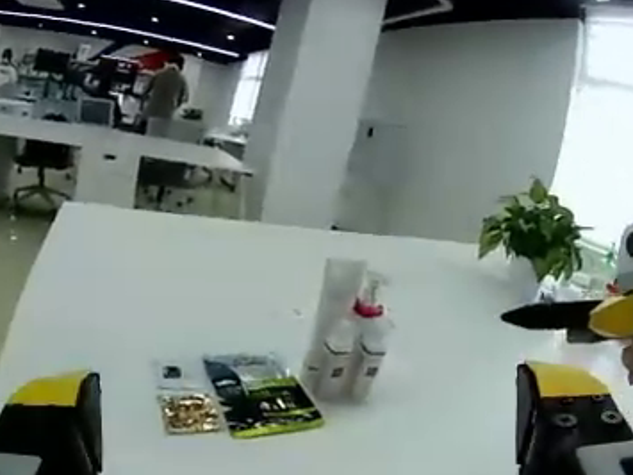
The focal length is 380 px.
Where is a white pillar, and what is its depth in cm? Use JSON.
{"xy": [320, 61], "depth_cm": 282.6}
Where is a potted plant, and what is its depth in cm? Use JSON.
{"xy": [534, 227], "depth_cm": 99.5}
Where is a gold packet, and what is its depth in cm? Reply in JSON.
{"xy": [186, 411], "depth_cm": 36.2}
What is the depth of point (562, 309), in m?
0.271
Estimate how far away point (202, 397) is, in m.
0.393
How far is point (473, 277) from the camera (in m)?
1.182
